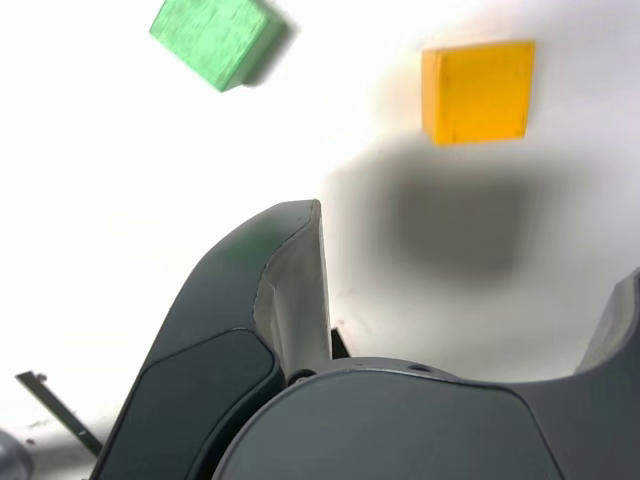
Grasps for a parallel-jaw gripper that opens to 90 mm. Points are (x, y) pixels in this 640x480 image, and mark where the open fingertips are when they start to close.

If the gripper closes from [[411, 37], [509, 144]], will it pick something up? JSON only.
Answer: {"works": true}

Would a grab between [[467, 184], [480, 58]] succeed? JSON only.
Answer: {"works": false, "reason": "finger_hits_object"}

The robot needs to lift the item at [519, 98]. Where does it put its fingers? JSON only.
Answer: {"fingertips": [[401, 95], [532, 83]]}

